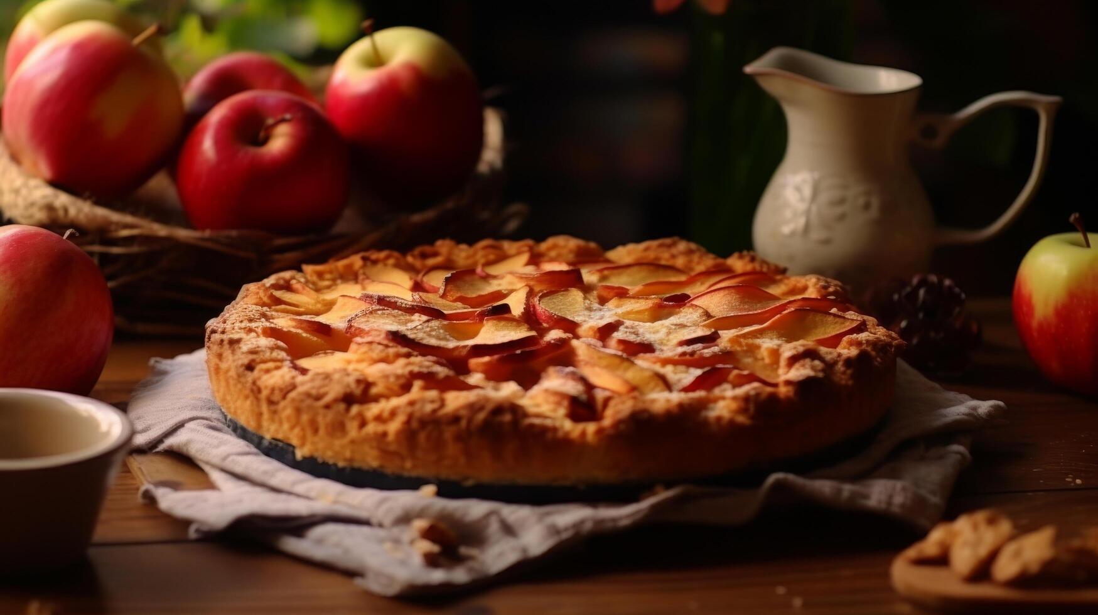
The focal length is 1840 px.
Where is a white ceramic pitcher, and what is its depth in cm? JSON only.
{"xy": [864, 168], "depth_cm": 89.8}
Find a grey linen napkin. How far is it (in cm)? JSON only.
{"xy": [518, 528], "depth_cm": 63.6}
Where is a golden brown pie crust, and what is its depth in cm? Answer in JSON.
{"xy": [535, 423], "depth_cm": 64.8}
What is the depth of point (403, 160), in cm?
96.1
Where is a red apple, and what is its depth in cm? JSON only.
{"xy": [407, 113], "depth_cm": 95.3}
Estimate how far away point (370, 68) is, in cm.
97.8
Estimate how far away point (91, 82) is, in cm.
89.2
